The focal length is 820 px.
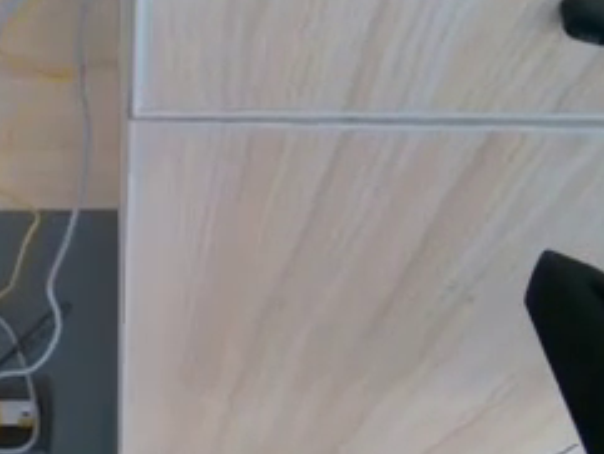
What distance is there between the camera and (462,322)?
58.3 cm

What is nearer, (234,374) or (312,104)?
(312,104)

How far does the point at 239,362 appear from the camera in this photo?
60.0 cm

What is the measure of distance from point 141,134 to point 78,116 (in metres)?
0.663

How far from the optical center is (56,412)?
1.016m

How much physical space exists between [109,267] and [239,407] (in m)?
0.510

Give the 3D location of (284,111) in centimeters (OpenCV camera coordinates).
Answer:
(-0.8, -4.9, 37.8)

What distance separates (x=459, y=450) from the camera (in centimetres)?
83.5

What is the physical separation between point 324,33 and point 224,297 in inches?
8.44

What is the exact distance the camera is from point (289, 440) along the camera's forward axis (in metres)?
0.754

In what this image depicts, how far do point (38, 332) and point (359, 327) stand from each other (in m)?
0.617

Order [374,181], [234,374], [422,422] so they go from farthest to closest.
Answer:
[422,422] > [234,374] > [374,181]

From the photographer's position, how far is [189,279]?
49.0cm

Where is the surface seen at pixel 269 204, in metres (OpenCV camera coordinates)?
(-0.017, -0.011, 0.435)

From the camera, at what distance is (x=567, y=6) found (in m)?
0.346

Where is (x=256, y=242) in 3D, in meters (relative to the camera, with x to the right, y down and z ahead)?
(-0.025, 0.009, 0.463)

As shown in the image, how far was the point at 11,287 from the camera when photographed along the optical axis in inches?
42.41

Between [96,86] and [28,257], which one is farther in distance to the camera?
[28,257]

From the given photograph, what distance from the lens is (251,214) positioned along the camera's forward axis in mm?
440

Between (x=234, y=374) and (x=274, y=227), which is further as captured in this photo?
(x=234, y=374)

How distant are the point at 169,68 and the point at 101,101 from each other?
0.676 m

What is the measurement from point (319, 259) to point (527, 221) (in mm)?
112

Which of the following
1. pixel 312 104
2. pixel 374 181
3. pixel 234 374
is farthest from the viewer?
pixel 234 374
